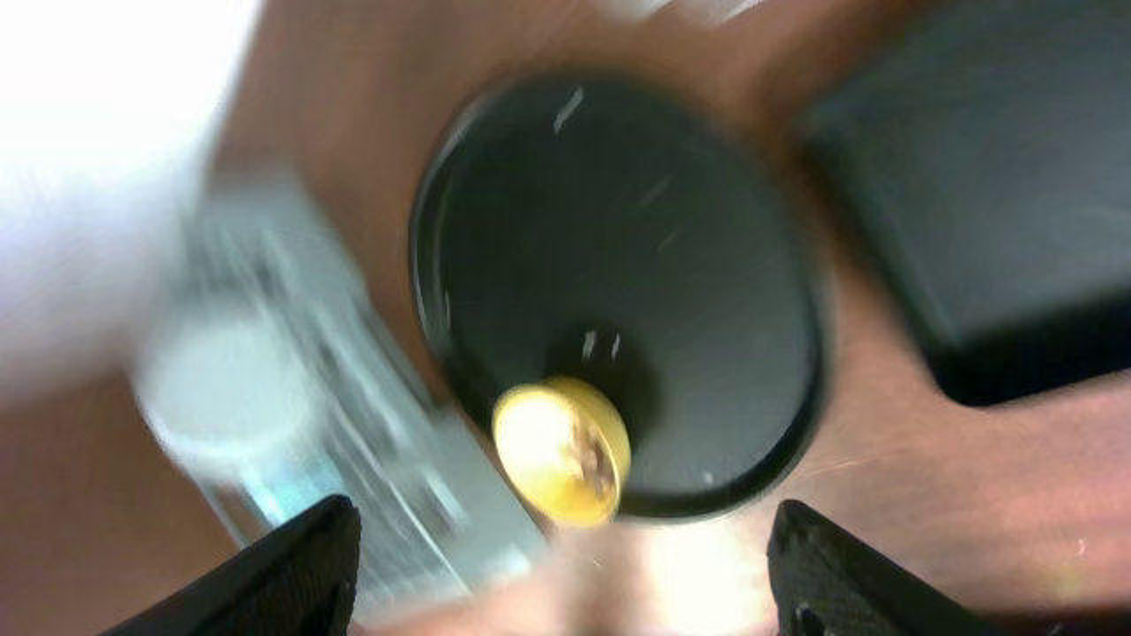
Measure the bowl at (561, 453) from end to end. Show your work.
Physical span ≈ 13.4 cm
Endpoints: (561, 377), (561, 527)
Span in the image = 527 − 377 = 150 px
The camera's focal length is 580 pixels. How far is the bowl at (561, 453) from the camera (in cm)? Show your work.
Distance = focal length × physical span ÷ span in the image = 580 × 13.4 ÷ 150 = 51.8 cm
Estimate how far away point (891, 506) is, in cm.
38.2
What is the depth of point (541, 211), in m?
0.449
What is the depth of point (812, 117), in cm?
32.1
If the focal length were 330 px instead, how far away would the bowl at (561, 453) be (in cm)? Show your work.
Distance = focal length × physical span ÷ span in the image = 330 × 13.4 ÷ 150 = 29.5 cm
